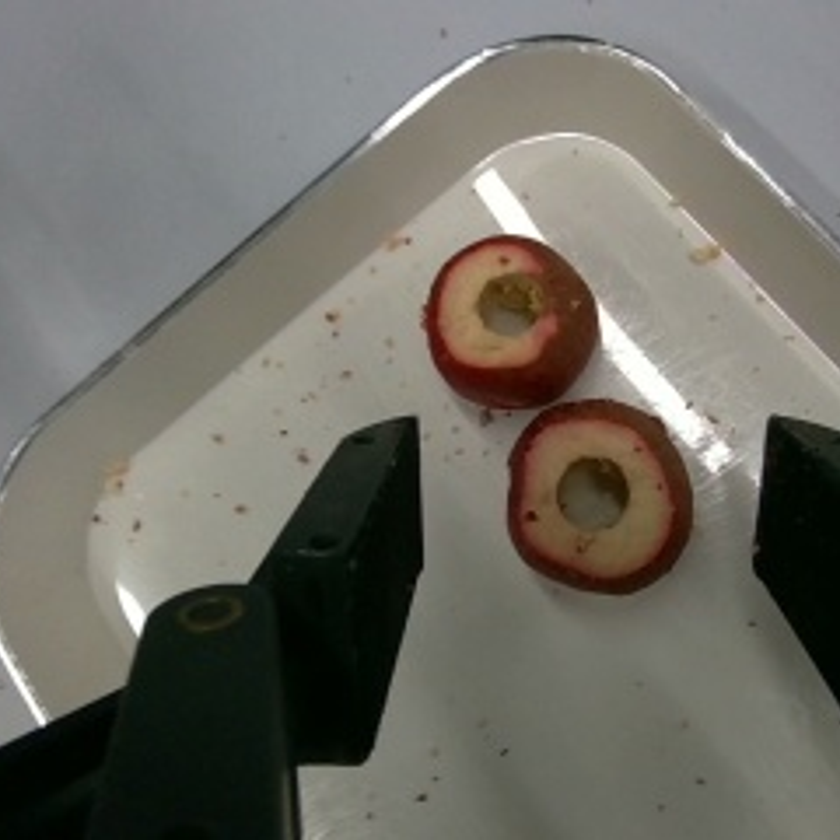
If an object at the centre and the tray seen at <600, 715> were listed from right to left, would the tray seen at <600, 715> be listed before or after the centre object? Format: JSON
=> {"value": "before"}
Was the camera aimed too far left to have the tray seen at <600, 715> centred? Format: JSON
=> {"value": "yes"}
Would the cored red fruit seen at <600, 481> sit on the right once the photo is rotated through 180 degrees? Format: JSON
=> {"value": "no"}
